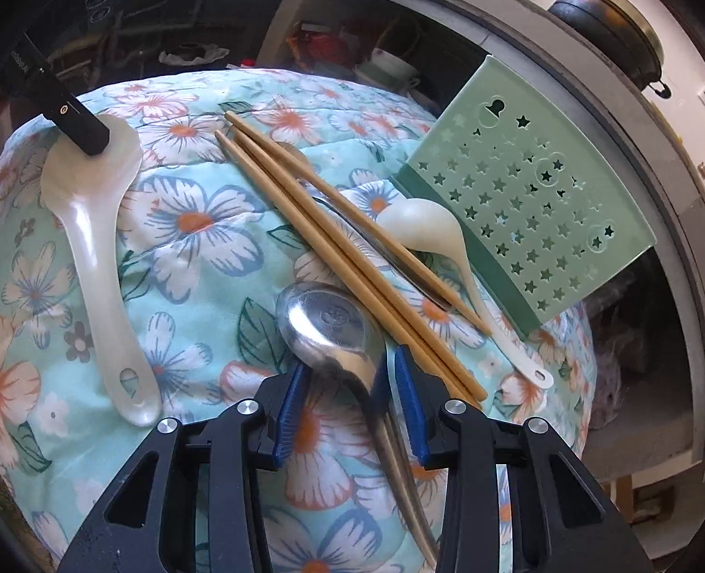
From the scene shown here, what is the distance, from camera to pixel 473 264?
0.670 feet

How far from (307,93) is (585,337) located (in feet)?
1.541

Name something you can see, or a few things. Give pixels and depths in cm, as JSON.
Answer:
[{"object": "steel spoon", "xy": [331, 327], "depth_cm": 11.3}]

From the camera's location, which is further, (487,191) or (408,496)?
(487,191)

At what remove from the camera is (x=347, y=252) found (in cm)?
14.6

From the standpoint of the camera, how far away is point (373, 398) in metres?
0.103

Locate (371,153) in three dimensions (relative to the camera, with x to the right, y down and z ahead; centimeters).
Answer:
(1.6, -11.6, 22.4)

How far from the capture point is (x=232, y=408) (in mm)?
73

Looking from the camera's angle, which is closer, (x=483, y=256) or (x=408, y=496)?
(x=408, y=496)

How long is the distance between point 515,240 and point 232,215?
18.8cm

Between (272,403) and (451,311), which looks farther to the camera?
(451,311)

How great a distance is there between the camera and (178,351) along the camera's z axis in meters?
0.089

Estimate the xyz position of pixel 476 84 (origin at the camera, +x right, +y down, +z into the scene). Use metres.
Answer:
(0.090, -0.149, 0.149)

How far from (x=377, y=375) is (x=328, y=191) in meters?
0.108

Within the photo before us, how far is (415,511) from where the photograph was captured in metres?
0.092

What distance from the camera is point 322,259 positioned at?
0.145m

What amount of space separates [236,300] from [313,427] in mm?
61

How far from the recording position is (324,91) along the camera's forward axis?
0.836 ft
